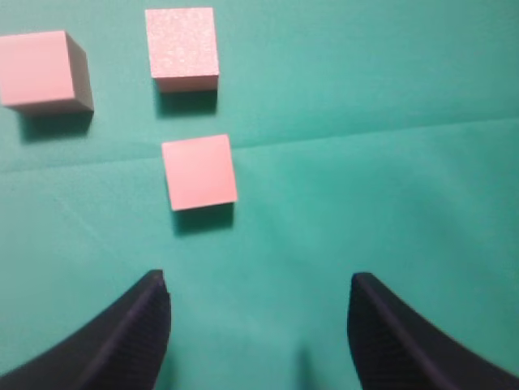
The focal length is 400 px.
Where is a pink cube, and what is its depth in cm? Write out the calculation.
Location: (44, 68)
Edges: (42, 33), (47, 112)
Size in the image = sqrt((47 - 42)^2 + (112 - 33)^2) = 79 px
True size ≈ 3.4 cm
Depth = focal length * true size / size in the image = 400 * 3.4 / 79 = 17.2 cm
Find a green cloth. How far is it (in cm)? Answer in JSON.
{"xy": [368, 113], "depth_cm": 21.7}
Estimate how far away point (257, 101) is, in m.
0.210
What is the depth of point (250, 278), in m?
0.209
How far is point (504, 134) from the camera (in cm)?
22.8
